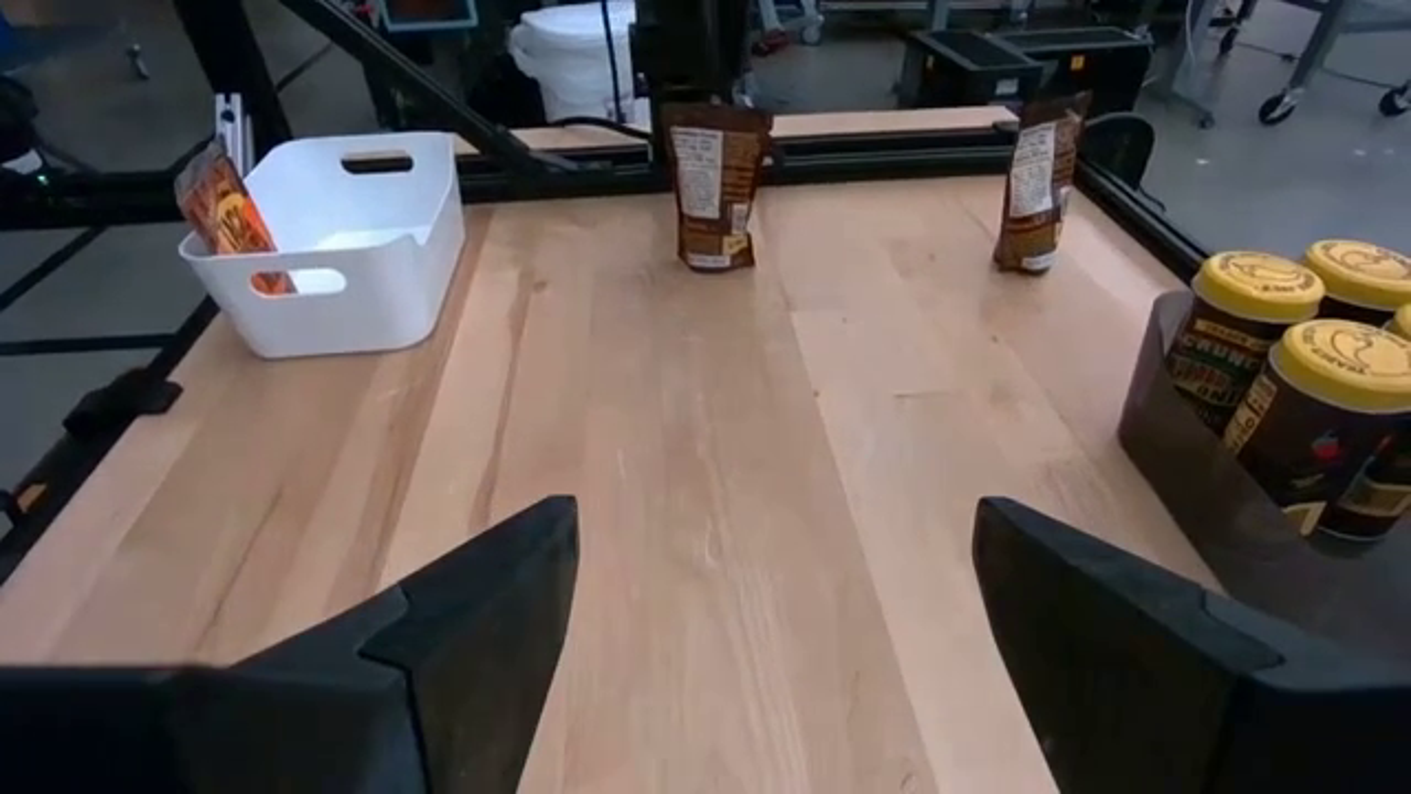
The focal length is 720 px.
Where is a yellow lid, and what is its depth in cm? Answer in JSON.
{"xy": [1339, 356], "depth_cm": 28.0}
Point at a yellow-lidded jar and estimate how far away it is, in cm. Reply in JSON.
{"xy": [1257, 290], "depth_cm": 31.6}
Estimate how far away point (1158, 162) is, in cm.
263.2
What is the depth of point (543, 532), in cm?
8.9
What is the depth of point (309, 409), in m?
0.440
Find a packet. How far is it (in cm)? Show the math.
Position in the image: (717, 133)
Edge pixels: (716, 106), (716, 270)
Apparent size = 270 − 106 = 164 px
Real size ≈ 11.5 cm
Depth = focal length × real size ÷ apparent size = 720 × 11.5 ÷ 164 = 50.5 cm
